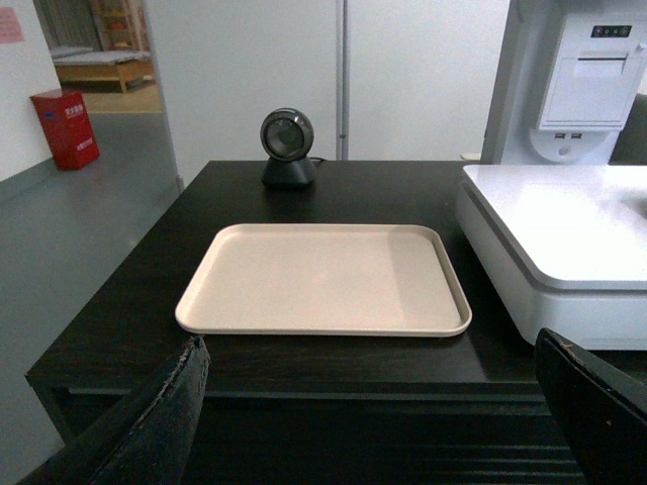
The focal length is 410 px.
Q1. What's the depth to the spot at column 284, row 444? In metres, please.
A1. 0.381 meters, roughly.

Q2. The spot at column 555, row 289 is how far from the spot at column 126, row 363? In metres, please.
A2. Looks like 0.388 meters.

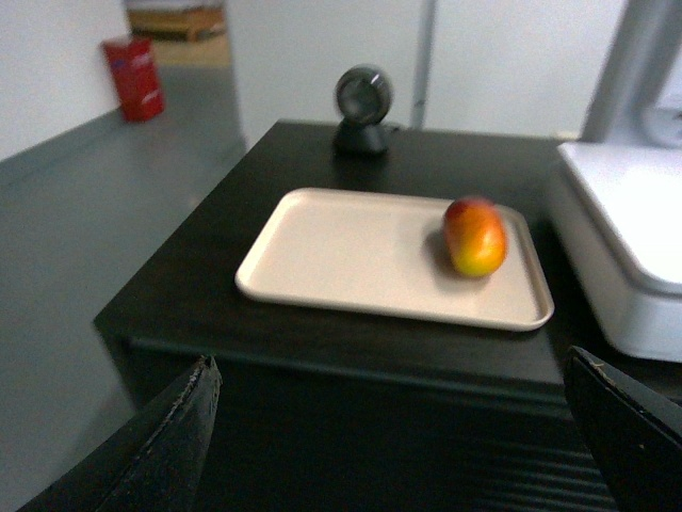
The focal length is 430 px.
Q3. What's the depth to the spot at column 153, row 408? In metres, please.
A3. 0.081 meters, roughly.

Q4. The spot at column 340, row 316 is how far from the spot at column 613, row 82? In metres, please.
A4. Looks like 0.495 meters.

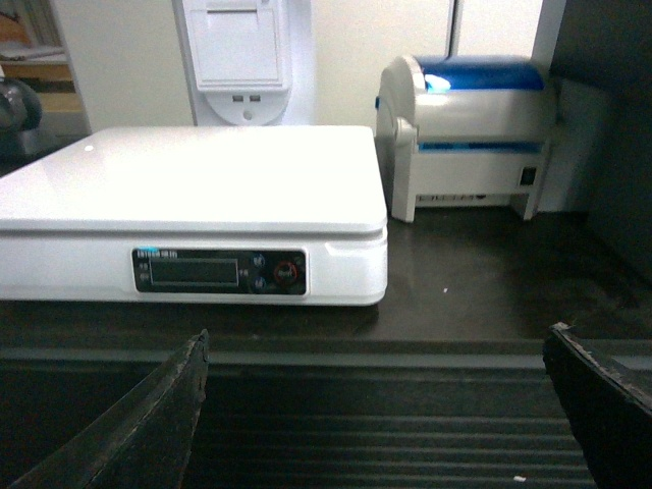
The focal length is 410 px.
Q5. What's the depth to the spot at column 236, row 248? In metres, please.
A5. 0.307 meters, roughly.

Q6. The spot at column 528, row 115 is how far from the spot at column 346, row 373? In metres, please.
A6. Looks like 0.325 meters.

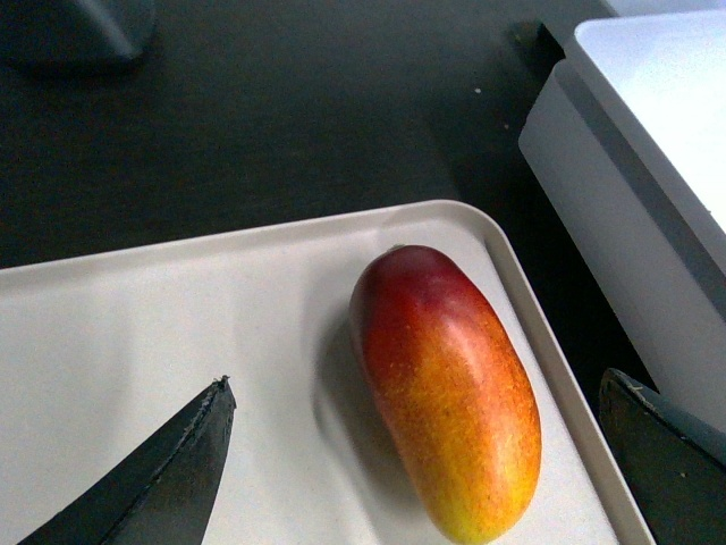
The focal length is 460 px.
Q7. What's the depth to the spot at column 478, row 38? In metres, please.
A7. 0.362 meters, roughly.

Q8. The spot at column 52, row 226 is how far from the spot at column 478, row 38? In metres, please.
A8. Looks like 0.326 meters.

